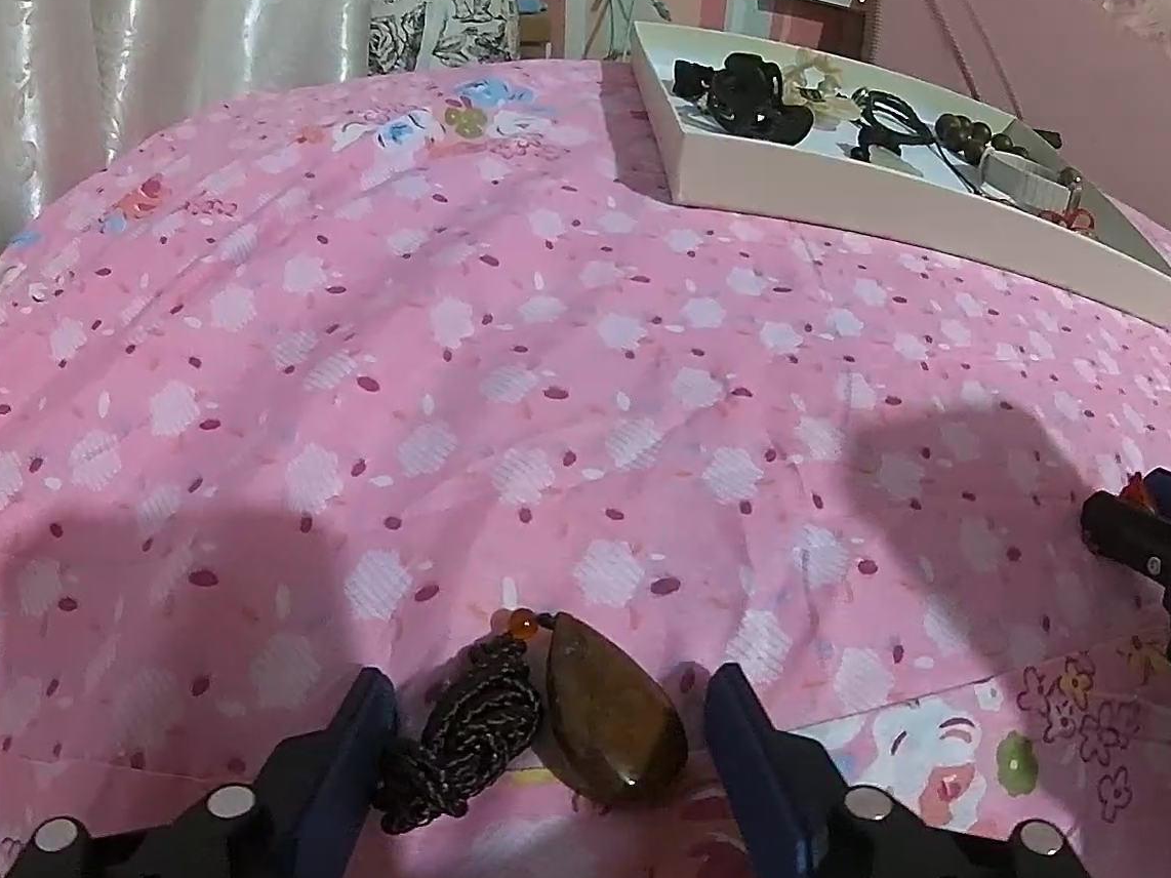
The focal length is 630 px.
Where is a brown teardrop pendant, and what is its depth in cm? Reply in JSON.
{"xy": [615, 717], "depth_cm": 10.8}
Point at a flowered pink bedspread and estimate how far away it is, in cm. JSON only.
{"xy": [446, 384], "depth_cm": 16.5}
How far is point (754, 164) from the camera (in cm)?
21.1
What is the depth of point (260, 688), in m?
0.117
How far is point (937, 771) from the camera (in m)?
0.108
